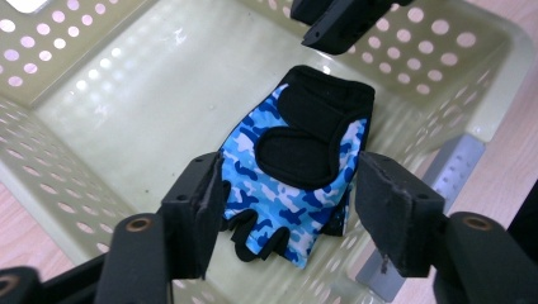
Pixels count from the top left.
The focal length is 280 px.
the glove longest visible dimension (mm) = 138
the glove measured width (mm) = 87
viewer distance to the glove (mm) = 182
